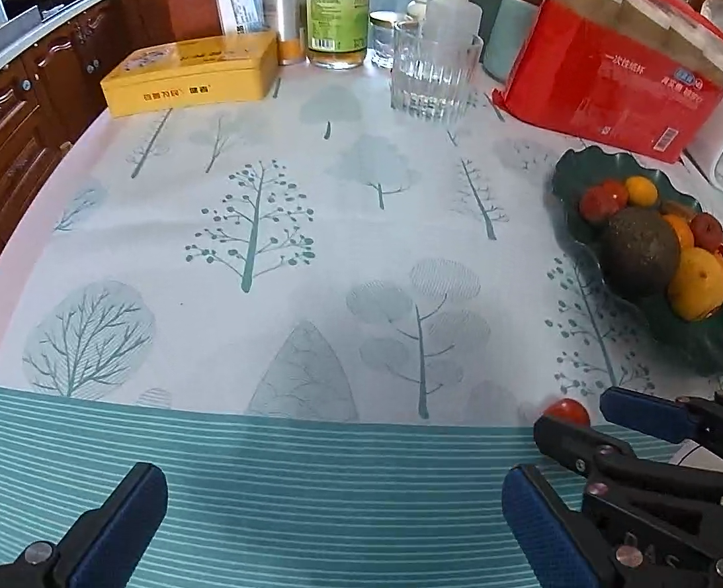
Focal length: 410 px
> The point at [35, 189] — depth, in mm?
996 mm
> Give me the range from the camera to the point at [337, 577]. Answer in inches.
5.7 in
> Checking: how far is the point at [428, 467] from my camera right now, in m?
0.179 m
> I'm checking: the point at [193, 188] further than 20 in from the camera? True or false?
false
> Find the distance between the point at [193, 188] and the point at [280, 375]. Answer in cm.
17.2 cm
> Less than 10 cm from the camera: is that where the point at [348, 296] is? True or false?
false
